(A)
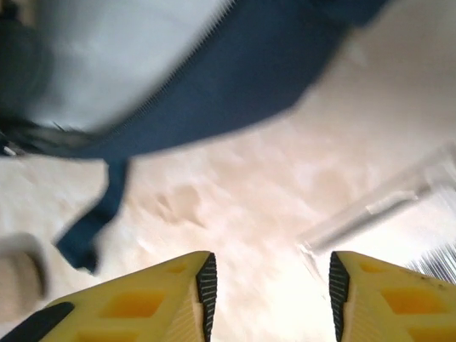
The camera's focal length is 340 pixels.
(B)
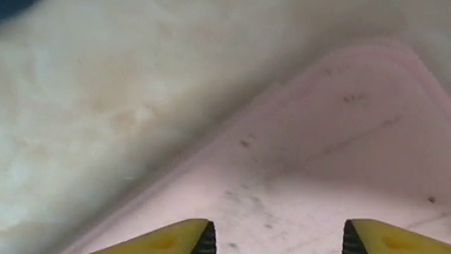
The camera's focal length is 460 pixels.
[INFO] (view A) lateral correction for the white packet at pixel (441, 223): right
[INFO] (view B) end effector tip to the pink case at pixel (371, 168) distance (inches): 2
